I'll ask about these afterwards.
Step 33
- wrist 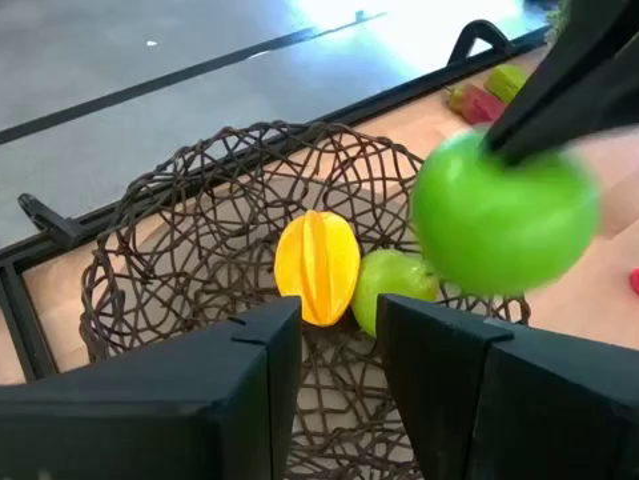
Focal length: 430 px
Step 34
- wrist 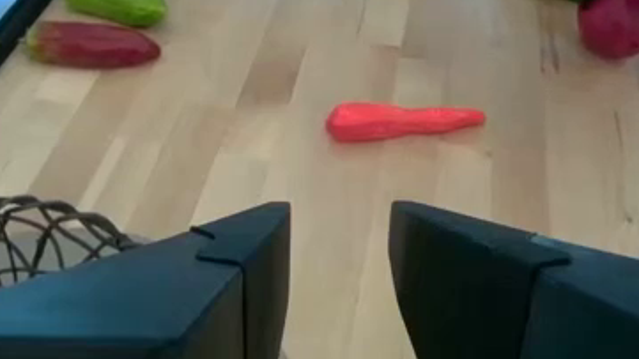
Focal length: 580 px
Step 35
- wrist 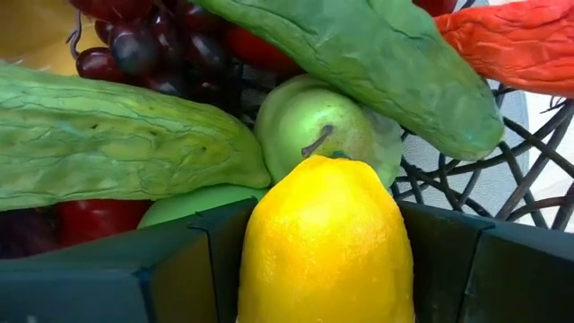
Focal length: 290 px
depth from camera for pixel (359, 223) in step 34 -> about 47.4 centimeters
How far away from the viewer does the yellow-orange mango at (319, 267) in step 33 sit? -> about 36.5 centimeters
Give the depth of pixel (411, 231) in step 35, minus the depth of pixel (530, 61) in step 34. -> -52.8 centimeters
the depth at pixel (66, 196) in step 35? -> about 8.0 centimeters
